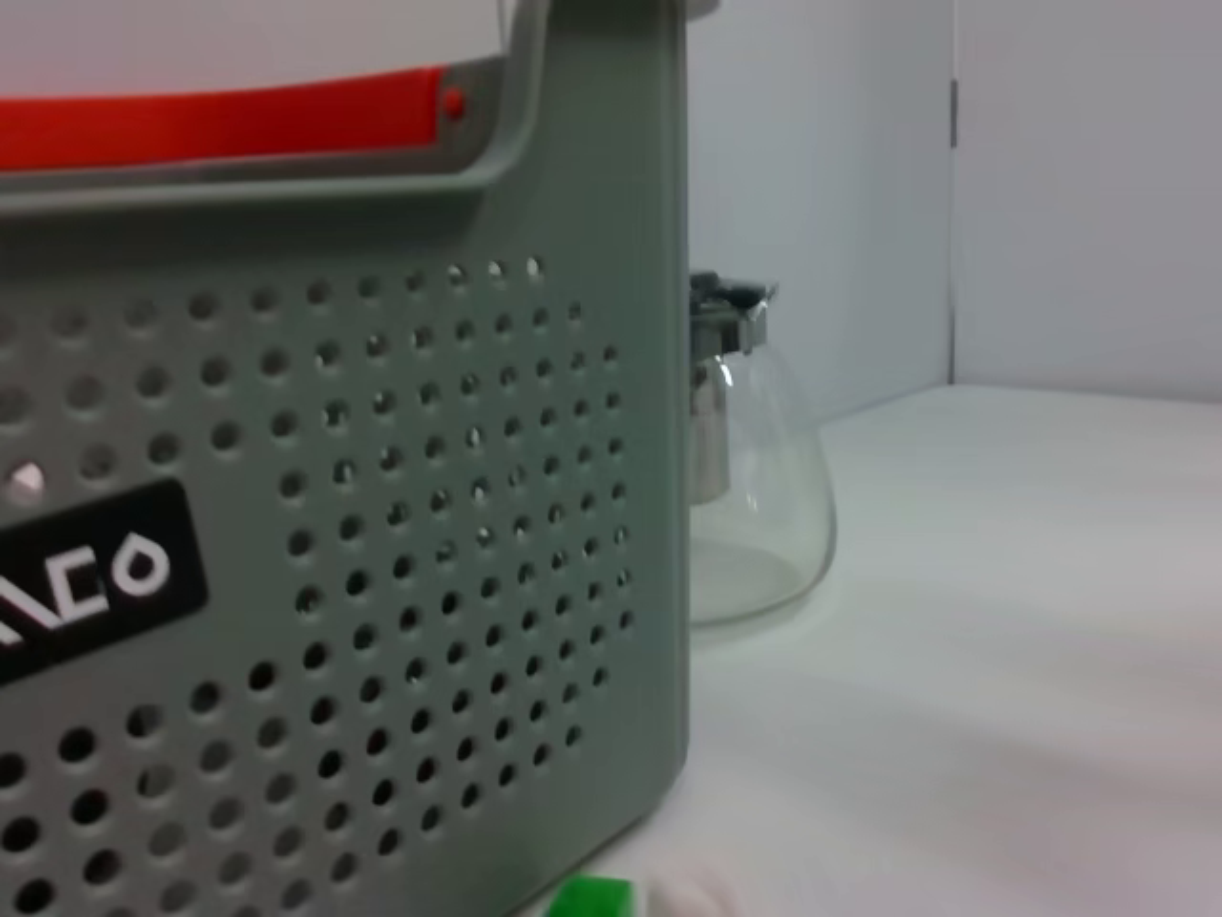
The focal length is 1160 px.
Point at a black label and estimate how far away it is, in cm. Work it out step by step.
Location: (96, 574)
Opposite edges: (68, 513), (111, 642)
Apparent size = sqrt((111 - 68)^2 + (642 - 513)^2) = 136 px
True size: about 2.1 cm
Depth = focal length * true size / apparent size = 1160 * 2.1 / 136 = 17.9 cm
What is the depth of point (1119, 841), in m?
0.277
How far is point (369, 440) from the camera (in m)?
0.207
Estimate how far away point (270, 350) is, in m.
0.191
